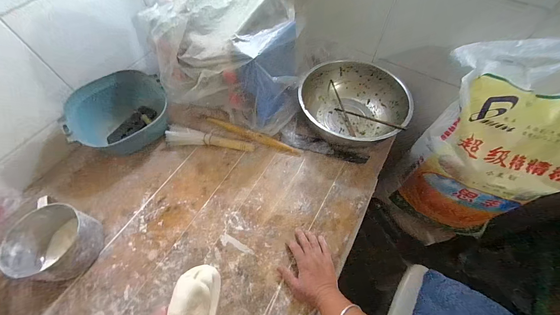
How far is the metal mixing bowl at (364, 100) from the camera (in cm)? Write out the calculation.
Edge pixels: (298, 104), (413, 104)
Real size parallel to the image plane ≈ 34.5 cm
Apparent size = 413 − 298 = 115 px
Focal length ≈ 240 px
Distance = focal length × real size / apparent size = 240 × 34.5 / 115 = 72.0 cm
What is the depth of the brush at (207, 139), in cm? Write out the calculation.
Edge pixels: (165, 131), (252, 151)
Real size parallel to the image plane ≈ 25.8 cm
Apparent size = √((252 − 165)² + (151 − 131)²) = 89 px
Distance = focal length × real size / apparent size = 240 × 25.8 / 89 = 69.6 cm
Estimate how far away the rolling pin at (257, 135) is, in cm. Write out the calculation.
Edge pixels: (204, 116), (300, 154)
Real size parallel to the image plane ≈ 30.6 cm
Apparent size = √((300 − 204)² + (154 − 116)²) = 103 px
Distance = focal length × real size / apparent size = 240 × 30.6 / 103 = 71.3 cm
